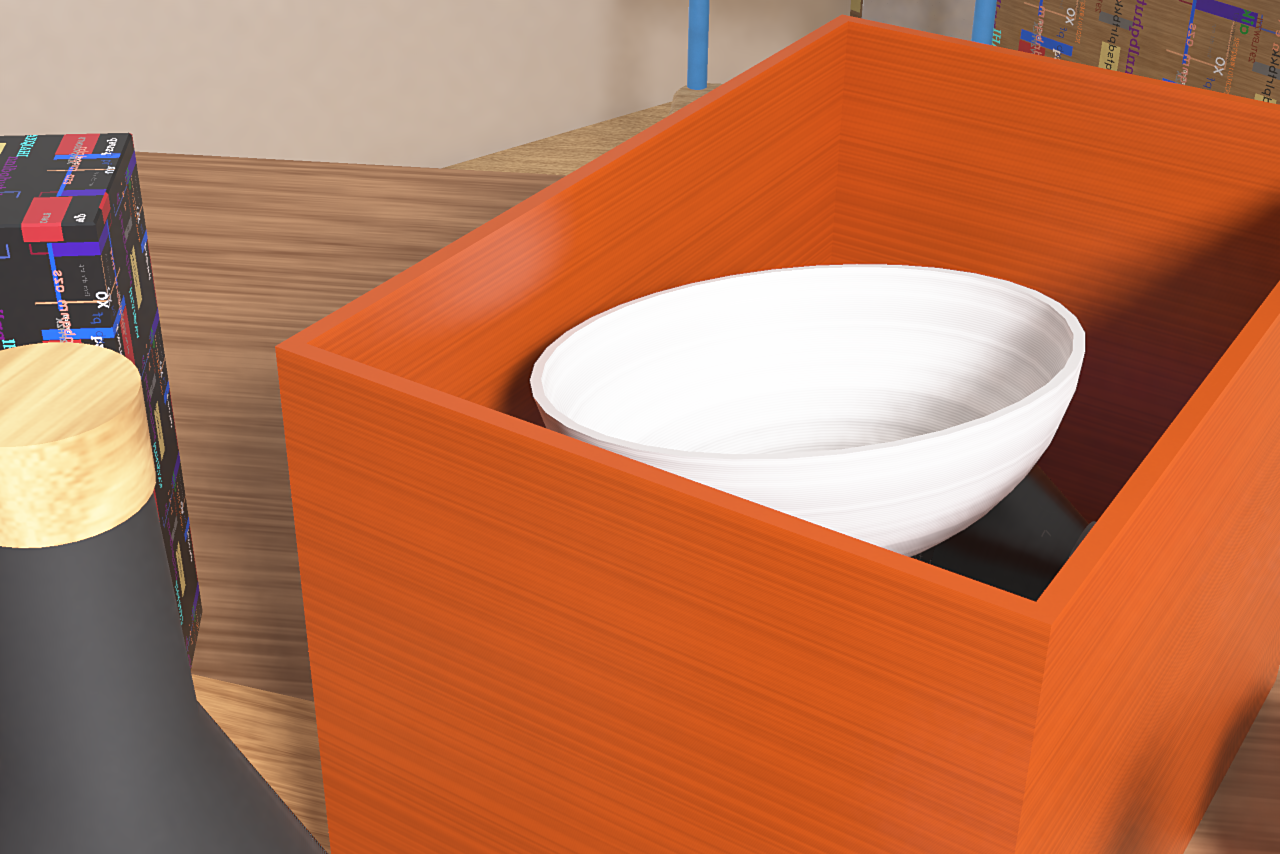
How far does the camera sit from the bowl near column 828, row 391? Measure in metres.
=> 0.55
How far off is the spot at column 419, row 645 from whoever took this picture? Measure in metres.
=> 0.46
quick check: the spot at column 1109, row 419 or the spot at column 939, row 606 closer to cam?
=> spot at column 939, row 606
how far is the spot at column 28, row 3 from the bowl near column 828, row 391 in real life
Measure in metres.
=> 2.50
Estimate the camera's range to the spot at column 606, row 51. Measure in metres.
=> 3.52
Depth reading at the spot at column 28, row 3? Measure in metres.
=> 2.75
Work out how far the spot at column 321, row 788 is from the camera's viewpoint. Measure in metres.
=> 0.62
